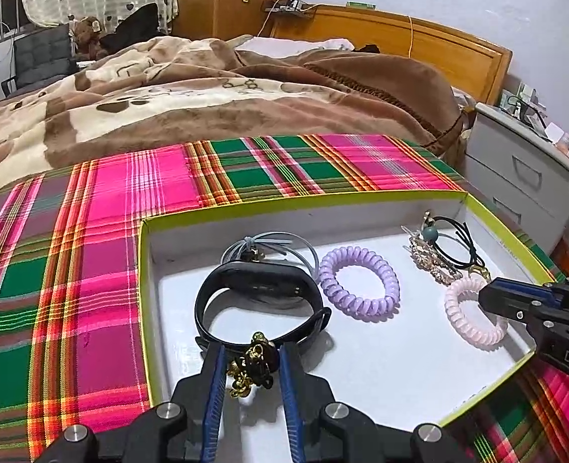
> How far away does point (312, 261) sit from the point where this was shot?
7.7 inches
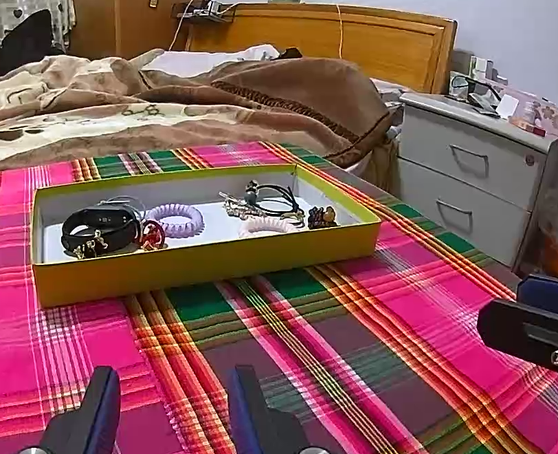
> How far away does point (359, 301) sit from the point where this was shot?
12.0 inches
